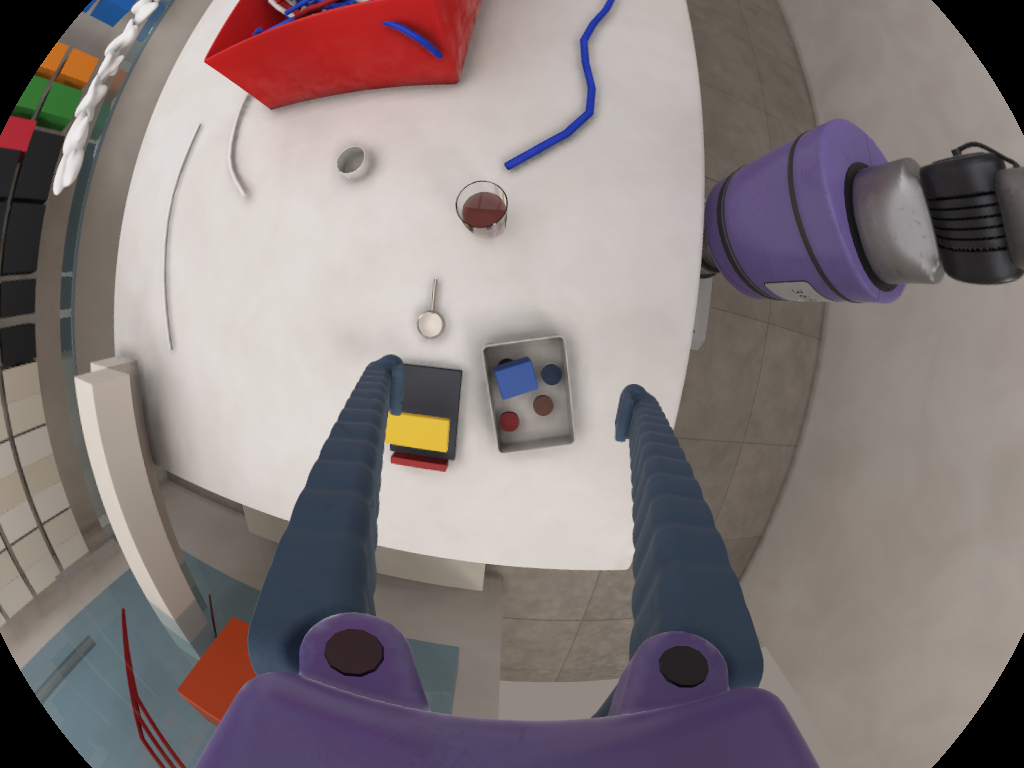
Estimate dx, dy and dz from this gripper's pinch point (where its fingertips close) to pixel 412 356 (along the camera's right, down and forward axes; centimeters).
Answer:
(-16.8, -5.6, 25.9)

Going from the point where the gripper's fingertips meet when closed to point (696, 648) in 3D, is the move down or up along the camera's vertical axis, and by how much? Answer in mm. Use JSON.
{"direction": "down", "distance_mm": 37}

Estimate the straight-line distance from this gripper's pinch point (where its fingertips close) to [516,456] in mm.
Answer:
318

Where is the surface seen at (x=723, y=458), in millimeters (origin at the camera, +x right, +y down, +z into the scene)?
(1039, 366, 1439)

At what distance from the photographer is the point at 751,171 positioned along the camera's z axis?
1.338 ft

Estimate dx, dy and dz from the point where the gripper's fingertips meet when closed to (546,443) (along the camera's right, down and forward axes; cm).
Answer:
(5.8, 9.0, 26.4)

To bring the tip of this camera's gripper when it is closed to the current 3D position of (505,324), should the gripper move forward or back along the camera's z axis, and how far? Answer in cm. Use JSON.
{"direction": "forward", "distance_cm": 24.8}

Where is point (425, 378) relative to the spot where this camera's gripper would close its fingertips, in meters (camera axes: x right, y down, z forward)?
(-0.143, -0.019, 0.252)

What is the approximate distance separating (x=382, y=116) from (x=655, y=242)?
1.807 ft

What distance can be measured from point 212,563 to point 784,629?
3.026 metres

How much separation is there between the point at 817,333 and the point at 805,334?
0.363 ft

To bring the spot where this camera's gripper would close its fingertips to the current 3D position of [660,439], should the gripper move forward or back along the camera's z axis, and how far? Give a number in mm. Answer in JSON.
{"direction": "back", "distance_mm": 131}

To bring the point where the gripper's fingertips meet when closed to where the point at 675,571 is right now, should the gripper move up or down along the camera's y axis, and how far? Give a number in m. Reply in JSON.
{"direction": "down", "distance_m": 0.037}

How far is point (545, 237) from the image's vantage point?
1.711 feet

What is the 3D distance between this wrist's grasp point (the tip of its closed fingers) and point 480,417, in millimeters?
289

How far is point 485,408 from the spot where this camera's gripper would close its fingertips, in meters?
0.282

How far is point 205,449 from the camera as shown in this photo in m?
0.607

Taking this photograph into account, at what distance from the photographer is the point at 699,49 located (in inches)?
39.12

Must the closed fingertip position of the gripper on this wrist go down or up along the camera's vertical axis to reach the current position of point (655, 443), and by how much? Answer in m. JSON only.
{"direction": "down", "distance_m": 0.021}

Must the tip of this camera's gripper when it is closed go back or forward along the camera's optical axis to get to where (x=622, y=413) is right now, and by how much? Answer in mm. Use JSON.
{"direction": "back", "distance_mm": 39}
